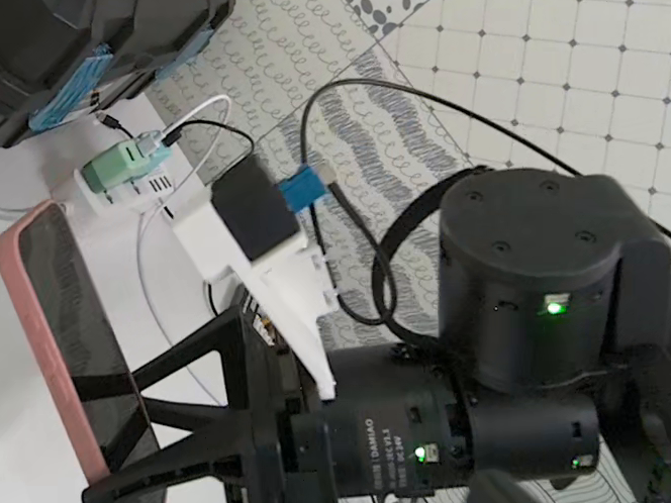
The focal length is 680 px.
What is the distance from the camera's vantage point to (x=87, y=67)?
0.422m

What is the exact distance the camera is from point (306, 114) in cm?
76.1

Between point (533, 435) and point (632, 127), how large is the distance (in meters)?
0.482

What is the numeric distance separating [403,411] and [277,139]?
1.741 feet

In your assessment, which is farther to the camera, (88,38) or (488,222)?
(88,38)

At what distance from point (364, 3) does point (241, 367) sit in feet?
1.733

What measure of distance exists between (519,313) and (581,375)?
0.132 ft

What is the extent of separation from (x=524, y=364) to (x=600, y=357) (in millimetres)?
30

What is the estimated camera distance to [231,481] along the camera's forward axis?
0.290m

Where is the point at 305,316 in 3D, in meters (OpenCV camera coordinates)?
(-0.015, 0.024, 0.295)

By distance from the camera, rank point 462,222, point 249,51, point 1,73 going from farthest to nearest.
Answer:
point 249,51
point 1,73
point 462,222

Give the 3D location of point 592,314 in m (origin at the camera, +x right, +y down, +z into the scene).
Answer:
(0.085, 0.018, 0.283)

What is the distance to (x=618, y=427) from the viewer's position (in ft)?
1.031

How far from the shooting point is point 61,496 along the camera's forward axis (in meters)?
0.403

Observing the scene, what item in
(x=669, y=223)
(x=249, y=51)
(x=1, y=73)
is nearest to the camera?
(x=1, y=73)

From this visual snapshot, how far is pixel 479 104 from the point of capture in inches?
29.11

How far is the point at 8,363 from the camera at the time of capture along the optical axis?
16.15 inches

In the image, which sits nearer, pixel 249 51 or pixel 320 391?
pixel 320 391

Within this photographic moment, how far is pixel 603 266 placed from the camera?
27.5 centimetres

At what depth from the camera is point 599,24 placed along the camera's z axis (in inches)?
27.55

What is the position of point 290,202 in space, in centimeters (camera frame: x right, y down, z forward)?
(-2.2, -2.1, 31.9)

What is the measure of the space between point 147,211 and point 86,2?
285 millimetres

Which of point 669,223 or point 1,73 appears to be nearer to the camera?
point 1,73
